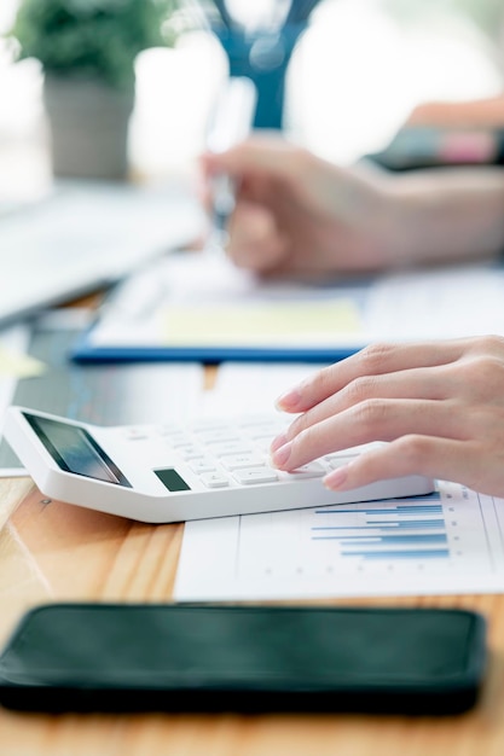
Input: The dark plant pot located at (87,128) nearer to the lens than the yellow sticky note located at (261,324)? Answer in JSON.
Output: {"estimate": false}
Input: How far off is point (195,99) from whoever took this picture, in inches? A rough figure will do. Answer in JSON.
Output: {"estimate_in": 56}
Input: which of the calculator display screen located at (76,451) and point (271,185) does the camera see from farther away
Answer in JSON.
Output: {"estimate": "point (271,185)"}
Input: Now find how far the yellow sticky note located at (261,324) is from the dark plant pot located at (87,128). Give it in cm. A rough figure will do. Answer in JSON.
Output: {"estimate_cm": 41}
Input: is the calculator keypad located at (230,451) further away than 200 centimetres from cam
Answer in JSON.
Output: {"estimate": false}
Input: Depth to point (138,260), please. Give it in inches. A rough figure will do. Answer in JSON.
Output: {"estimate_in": 40}
